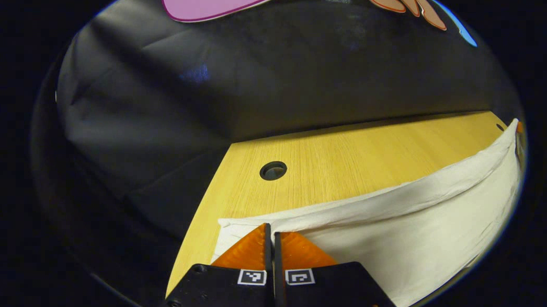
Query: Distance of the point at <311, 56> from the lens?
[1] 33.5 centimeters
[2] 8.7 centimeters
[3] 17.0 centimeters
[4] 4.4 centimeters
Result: 1
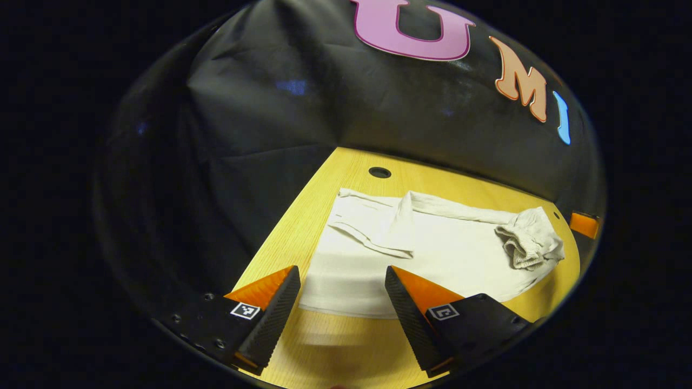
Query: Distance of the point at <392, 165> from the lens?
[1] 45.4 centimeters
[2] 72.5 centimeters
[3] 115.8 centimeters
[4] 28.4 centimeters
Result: 1
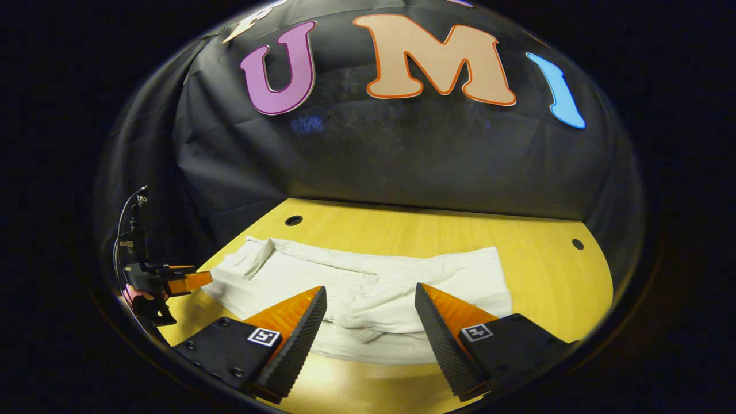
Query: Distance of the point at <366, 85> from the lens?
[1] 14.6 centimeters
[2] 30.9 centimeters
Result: 2
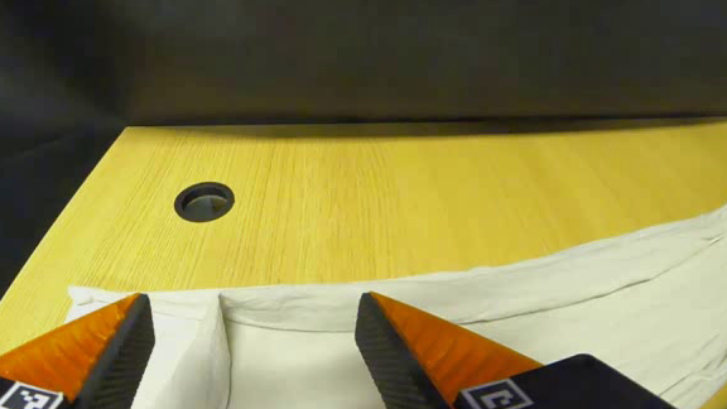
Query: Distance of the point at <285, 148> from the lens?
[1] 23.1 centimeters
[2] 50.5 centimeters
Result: 2
